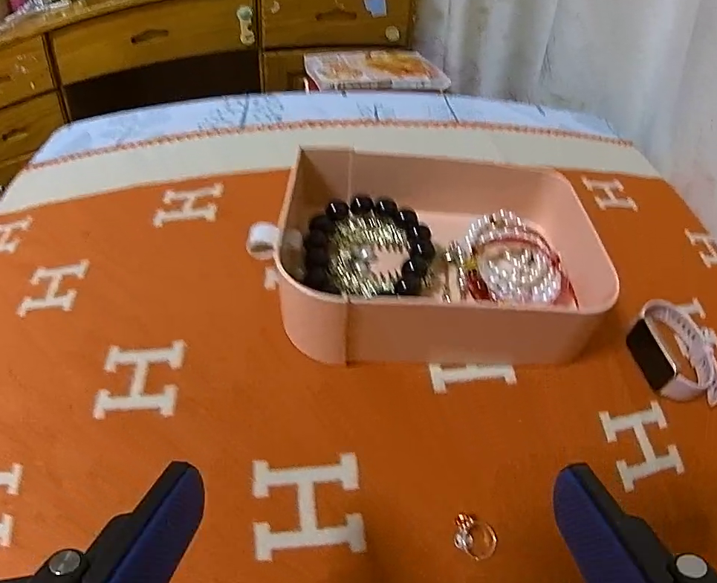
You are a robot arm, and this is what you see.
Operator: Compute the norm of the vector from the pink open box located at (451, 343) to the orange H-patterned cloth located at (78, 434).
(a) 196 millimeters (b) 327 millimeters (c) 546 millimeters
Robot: a
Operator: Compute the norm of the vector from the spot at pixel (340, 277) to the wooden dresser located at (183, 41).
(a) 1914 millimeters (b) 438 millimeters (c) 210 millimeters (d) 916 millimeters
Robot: d
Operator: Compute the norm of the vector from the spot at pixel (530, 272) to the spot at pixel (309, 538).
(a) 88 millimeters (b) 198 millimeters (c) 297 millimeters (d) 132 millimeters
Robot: b
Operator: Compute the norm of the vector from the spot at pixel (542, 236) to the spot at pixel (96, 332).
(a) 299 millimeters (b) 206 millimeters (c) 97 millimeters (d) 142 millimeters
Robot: a
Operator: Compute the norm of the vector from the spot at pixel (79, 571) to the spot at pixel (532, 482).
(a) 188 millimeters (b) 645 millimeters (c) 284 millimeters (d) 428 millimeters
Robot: a
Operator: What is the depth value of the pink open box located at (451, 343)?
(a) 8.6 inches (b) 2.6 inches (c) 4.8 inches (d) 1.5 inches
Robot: a
